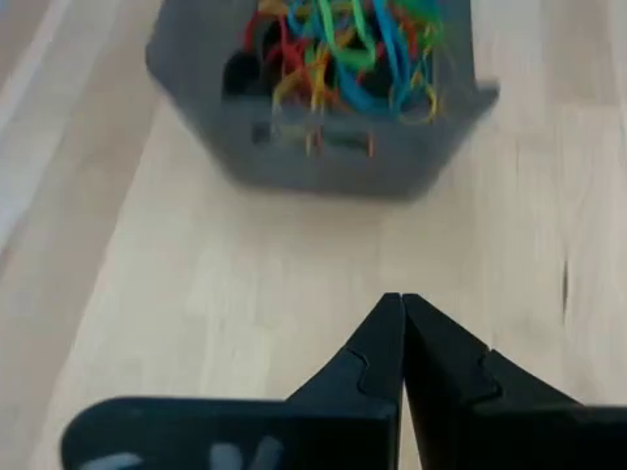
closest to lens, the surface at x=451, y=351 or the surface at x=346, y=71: The surface at x=451, y=351
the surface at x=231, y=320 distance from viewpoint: 21 cm
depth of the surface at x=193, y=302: 21 cm
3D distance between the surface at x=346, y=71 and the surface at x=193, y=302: 14 cm
